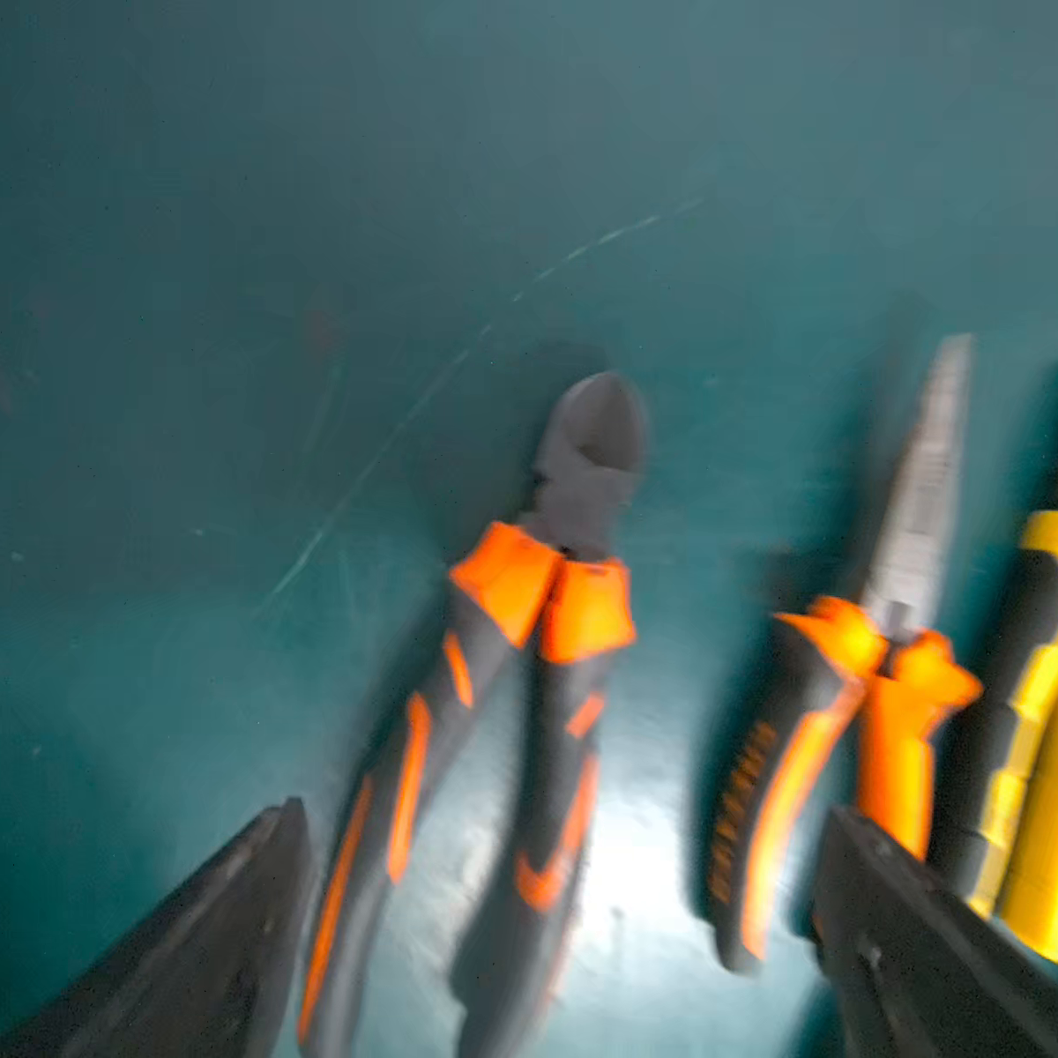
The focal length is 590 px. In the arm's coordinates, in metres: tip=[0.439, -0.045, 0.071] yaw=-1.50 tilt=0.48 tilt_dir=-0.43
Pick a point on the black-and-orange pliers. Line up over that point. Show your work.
Black-and-orange pliers: at (543, 575)
Where the gripper would land: (511, 712)
Error right in the picture ≈ 0.005 m
Error up in the picture ≈ 0.035 m
Picture right, in the arm's axes = (cos(yaw), sin(yaw)) = (cos(-1.50), sin(-1.50)) = (0.071, -0.997)
Picture up, in the arm's axes = (-sin(yaw), cos(yaw)) = (0.997, 0.071)
Move = error right × picture right + error up × picture up = 0.005 × (0.071, -0.997) + 0.035 × (0.997, 0.071) = (0.035, -0.002) m
Target = tip + move = (0.439, -0.045) + (0.035, -0.002) = (0.474, -0.047) m
Length of the move = √(0.035² + (-0.002)²) = 0.035 m
Lined up before the move (within 0.02 m)? 0.035 ≥ 0.02, so no
